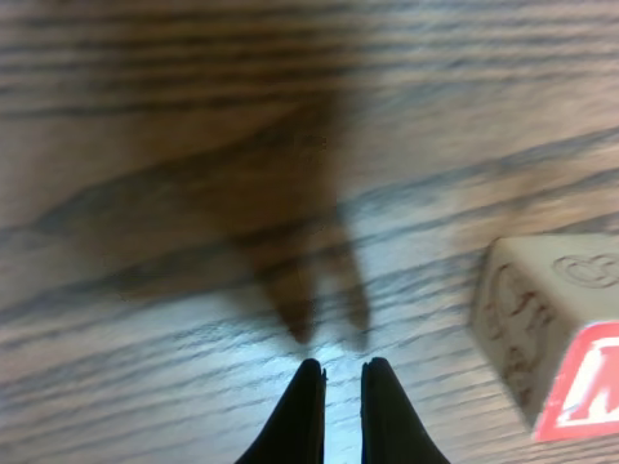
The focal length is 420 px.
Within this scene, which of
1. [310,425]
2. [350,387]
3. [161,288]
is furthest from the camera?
[350,387]

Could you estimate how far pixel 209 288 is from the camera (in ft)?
0.300

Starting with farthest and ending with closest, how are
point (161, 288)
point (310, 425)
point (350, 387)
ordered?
point (350, 387) > point (161, 288) > point (310, 425)

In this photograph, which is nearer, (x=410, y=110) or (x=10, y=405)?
(x=410, y=110)

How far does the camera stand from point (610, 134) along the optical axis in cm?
8.2

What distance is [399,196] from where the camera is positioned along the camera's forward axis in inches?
3.34

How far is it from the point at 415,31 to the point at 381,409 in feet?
0.210

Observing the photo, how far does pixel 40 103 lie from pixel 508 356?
0.099 metres

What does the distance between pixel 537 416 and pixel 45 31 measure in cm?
10.6

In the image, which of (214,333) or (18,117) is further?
(214,333)

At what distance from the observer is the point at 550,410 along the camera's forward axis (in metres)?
0.074

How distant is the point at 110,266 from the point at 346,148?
0.173ft

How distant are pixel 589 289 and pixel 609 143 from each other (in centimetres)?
3.2

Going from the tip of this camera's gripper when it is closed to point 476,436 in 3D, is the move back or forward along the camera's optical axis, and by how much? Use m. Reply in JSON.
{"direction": "forward", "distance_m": 0.032}

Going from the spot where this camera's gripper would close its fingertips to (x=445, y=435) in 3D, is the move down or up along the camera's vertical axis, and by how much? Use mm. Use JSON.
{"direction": "down", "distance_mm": 28}

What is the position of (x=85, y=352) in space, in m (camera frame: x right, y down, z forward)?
(-0.050, 0.027, 0.096)

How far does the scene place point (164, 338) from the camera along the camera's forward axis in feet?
0.317

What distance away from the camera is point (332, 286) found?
0.309 feet

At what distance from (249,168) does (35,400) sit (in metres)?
0.077

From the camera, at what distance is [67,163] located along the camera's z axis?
0.076m

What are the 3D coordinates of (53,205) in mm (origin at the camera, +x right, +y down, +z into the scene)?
(-47, -5, 80)

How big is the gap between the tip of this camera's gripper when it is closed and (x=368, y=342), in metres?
0.014

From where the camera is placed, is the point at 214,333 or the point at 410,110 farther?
the point at 214,333

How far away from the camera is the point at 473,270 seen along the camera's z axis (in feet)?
0.314

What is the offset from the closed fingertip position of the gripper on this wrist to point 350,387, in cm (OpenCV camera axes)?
(0.5, 0.7, 1.5)

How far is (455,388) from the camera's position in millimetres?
115

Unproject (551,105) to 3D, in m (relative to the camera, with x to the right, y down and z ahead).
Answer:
(0.047, -0.025, 0.078)
